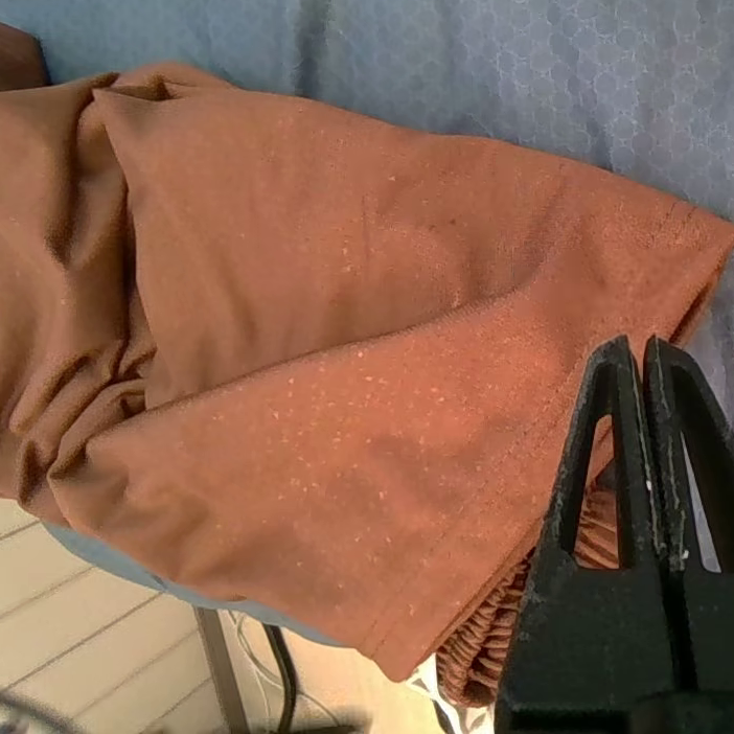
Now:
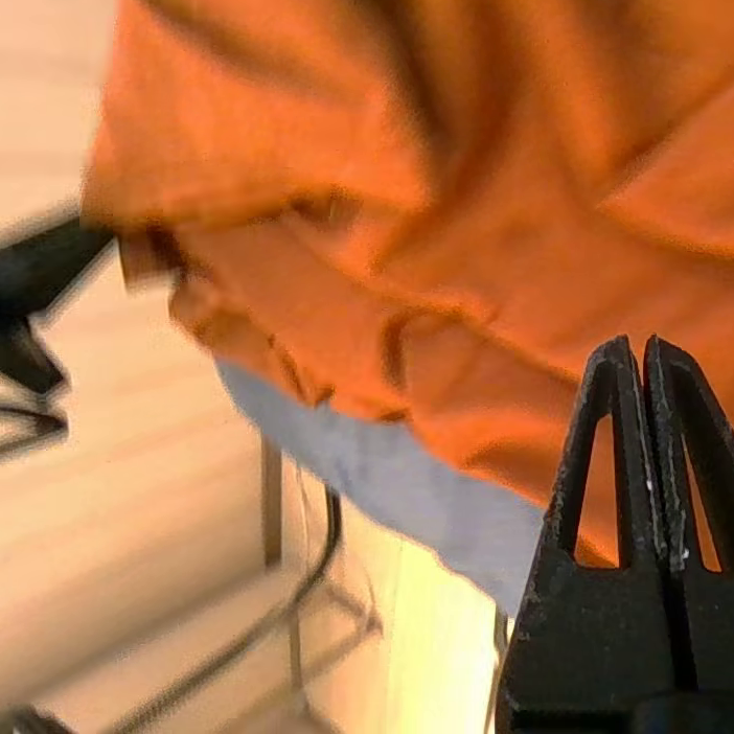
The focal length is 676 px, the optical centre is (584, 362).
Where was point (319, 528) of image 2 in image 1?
[275, 682]
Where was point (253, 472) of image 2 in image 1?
[196, 644]
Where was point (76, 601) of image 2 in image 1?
out of view
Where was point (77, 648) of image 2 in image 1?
out of view
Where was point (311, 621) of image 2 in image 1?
out of view
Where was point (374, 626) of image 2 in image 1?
out of view
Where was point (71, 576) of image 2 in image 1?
out of view
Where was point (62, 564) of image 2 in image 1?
out of view
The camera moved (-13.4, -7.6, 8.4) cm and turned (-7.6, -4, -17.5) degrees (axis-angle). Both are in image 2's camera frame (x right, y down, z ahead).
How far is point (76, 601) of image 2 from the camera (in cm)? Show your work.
Same point in image 1: out of view, so can't triangulate
Depth by eye ≈ 120.4 cm
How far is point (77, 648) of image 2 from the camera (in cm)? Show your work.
Same point in image 1: out of view, so can't triangulate
Depth by eye ≈ 122.9 cm
